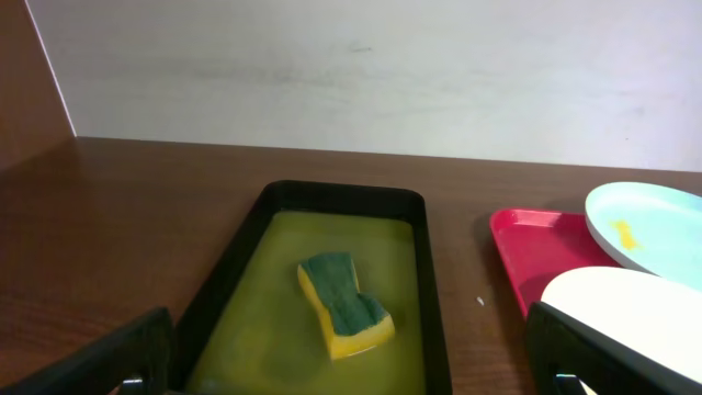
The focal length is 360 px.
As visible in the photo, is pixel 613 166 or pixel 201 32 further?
pixel 613 166

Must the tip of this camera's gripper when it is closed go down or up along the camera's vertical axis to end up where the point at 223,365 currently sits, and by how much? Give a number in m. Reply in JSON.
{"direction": "down", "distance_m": 0.091}

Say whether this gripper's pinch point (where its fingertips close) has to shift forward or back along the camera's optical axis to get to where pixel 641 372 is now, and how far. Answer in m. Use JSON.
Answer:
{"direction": "back", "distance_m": 0.036}

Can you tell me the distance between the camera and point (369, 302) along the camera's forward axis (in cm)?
28.8

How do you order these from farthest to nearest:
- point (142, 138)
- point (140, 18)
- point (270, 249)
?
1. point (142, 138)
2. point (140, 18)
3. point (270, 249)

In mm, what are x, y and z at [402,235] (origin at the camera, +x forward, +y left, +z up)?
(417, -58, -43)

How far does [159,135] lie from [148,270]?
393mm

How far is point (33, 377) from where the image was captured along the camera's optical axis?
0.198 feet

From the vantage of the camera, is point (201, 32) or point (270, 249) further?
point (201, 32)

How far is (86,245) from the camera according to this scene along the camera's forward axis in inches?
15.23

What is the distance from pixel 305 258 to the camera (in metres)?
0.374

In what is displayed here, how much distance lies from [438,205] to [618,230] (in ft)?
0.687

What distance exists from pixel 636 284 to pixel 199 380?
15.44 inches

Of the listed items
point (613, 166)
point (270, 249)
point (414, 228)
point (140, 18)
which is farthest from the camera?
point (613, 166)

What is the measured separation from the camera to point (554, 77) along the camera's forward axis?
0.550 m

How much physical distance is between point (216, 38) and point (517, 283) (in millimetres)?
554

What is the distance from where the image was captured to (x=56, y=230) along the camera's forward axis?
409 millimetres

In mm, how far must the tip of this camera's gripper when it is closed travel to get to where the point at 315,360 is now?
201

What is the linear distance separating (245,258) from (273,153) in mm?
302

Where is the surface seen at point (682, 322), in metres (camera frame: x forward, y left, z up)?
(0.313, -0.293, -0.109)

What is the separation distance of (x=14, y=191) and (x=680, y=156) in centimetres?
102.7

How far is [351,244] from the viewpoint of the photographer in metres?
0.399

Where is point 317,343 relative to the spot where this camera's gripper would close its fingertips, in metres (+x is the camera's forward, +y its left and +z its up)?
(0.190, 0.027, -0.083)

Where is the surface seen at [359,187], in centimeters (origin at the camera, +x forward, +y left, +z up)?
(43.6, -0.8, 1.4)

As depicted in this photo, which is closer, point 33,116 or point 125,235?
point 125,235

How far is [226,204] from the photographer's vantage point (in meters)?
0.472

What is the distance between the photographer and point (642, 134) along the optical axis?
22.97 inches
